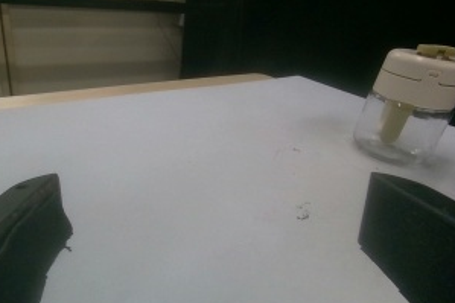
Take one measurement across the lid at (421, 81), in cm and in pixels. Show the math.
Real size ≈ 6.5 cm
Edge pixels: (414, 106), (433, 45)
Size in the image = √((433 - 414)² + (106 - 45)²) = 64 px
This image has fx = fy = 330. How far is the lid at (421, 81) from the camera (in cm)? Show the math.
Depth = focal length · real size / size in the image = 330 · 6.5 / 64 = 33.5 cm
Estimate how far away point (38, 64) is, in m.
1.451
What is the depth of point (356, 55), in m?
0.829
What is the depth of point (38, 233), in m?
0.079
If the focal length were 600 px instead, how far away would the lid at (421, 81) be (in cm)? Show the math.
Depth = focal length · real size / size in the image = 600 · 6.5 / 64 = 60.9 cm
